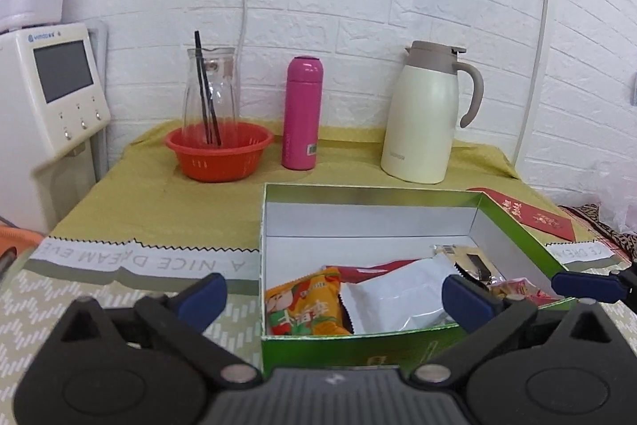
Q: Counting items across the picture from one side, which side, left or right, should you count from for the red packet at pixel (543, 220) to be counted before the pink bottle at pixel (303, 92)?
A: right
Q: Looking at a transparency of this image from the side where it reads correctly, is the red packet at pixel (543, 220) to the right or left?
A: right
